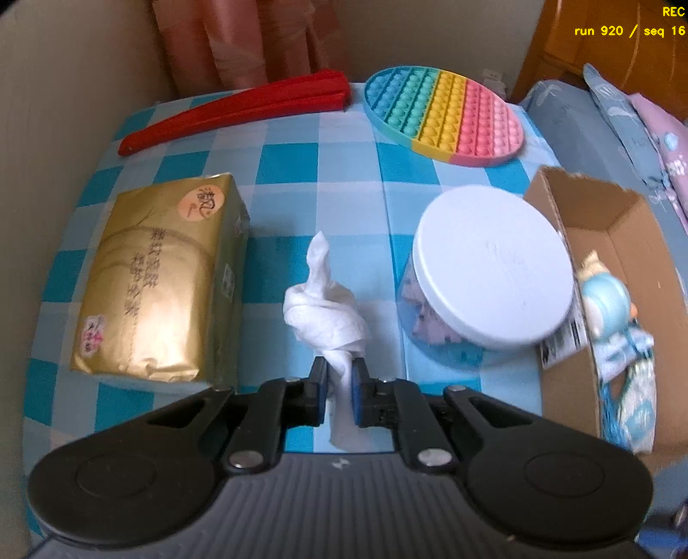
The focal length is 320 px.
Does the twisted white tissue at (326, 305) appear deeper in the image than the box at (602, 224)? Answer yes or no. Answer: no
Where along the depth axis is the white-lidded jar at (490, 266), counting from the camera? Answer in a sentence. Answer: Along the camera's viewing axis, the white-lidded jar at (490, 266) is 156 mm out.
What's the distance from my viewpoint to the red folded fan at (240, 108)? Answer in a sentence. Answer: The red folded fan at (240, 108) has a depth from the camera of 307 mm.
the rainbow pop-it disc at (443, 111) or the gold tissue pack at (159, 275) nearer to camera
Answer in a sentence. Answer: Of the two, the rainbow pop-it disc at (443, 111) and the gold tissue pack at (159, 275), the one nearest the camera is the gold tissue pack.
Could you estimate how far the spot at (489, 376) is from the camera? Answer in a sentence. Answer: The spot at (489, 376) has a depth from the camera of 202 mm.
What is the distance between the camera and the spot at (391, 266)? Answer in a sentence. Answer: The image puts the spot at (391, 266) at a depth of 239 mm.
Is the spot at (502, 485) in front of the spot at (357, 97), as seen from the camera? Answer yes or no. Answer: yes
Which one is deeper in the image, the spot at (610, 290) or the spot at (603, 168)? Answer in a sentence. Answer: Depth comparison of the spot at (603, 168) and the spot at (610, 290): the farther is the spot at (603, 168).
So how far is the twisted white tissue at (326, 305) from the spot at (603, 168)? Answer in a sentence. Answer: Taking depth into account, the twisted white tissue at (326, 305) and the spot at (603, 168) are 790 mm apart.
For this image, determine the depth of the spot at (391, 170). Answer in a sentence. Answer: The distance between the lens and the spot at (391, 170) is 284 mm.
